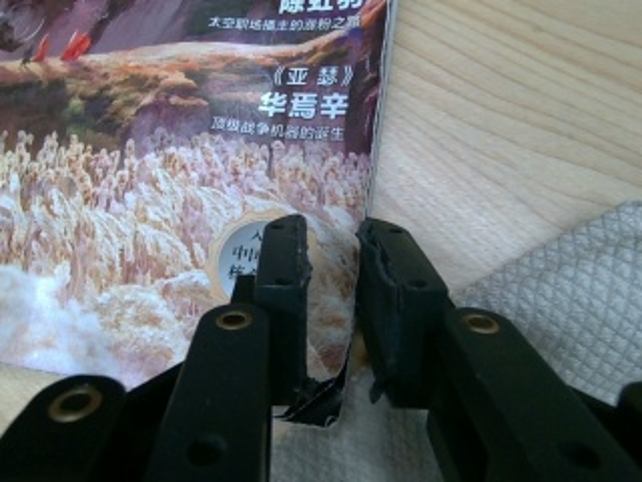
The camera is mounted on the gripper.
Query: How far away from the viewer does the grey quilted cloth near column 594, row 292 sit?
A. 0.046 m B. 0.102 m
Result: B
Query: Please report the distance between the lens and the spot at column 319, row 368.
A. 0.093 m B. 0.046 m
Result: A
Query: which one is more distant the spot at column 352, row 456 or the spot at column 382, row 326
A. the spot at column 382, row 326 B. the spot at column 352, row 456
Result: B
